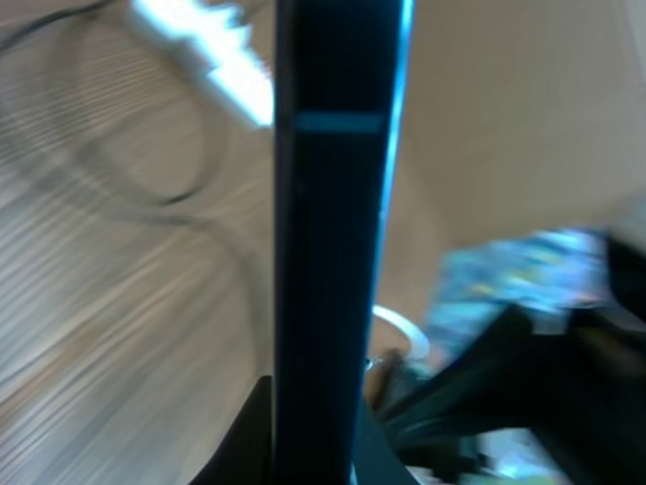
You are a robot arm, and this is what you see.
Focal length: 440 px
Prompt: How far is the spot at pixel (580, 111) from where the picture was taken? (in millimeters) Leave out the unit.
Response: 816

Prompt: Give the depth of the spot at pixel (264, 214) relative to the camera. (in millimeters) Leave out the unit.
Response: 541

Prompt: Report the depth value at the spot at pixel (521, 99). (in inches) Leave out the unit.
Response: 33

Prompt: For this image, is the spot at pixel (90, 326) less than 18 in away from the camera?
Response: yep

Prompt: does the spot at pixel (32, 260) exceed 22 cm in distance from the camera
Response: yep

